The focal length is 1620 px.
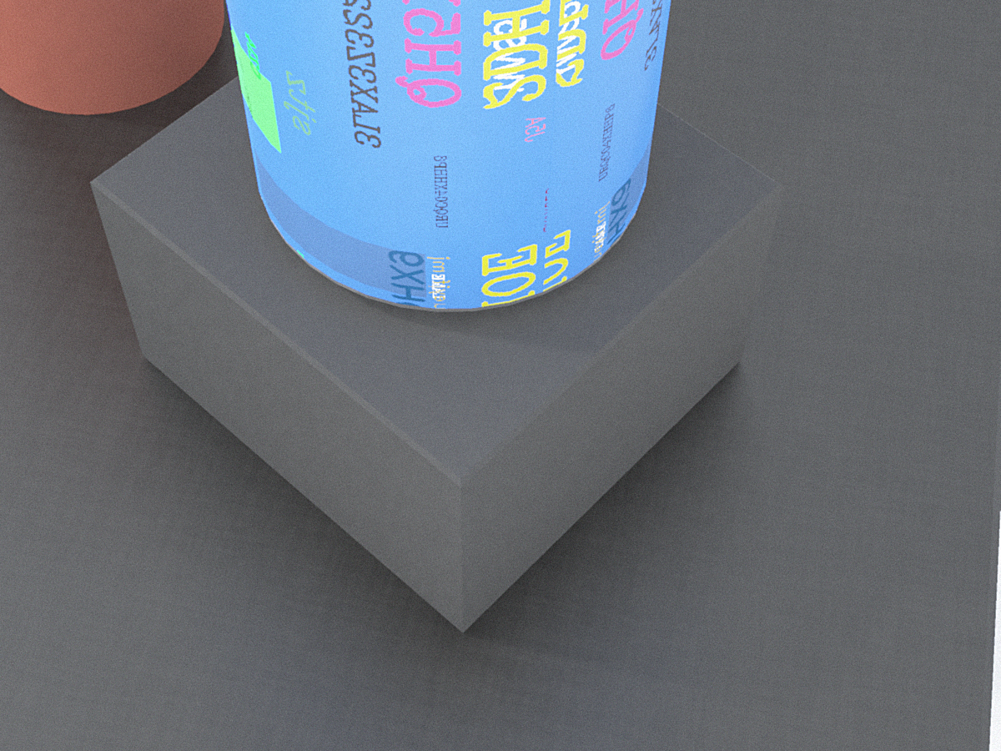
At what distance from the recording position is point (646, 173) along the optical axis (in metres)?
0.267

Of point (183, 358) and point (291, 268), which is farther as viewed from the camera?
point (183, 358)

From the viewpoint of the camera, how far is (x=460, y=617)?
28.3 cm

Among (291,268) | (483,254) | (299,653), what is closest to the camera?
(483,254)

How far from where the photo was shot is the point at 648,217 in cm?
27.2

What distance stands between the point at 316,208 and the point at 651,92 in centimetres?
5.3

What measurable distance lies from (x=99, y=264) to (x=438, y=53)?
0.481ft

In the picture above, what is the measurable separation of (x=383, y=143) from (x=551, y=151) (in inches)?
0.94

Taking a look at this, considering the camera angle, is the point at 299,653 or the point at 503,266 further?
the point at 299,653

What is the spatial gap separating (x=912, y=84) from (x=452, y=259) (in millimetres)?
162

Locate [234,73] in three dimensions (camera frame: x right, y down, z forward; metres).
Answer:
(-0.059, -0.068, 0.363)

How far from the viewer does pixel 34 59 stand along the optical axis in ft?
1.113

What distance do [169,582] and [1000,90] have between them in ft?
0.693

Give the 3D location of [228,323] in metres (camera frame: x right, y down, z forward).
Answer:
(-0.045, -0.009, 0.271)

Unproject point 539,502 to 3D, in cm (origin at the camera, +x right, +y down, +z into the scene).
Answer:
(0.7, 2.2, 27.7)

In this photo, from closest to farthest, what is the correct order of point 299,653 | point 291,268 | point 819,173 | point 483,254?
1. point 483,254
2. point 291,268
3. point 299,653
4. point 819,173

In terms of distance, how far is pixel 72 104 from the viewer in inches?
13.87

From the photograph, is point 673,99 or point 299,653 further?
point 673,99

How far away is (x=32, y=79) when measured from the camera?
34.6 centimetres

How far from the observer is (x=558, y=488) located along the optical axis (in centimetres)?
28.1

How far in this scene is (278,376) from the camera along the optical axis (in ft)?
0.888

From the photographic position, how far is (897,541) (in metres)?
0.300

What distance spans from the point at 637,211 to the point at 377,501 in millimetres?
66
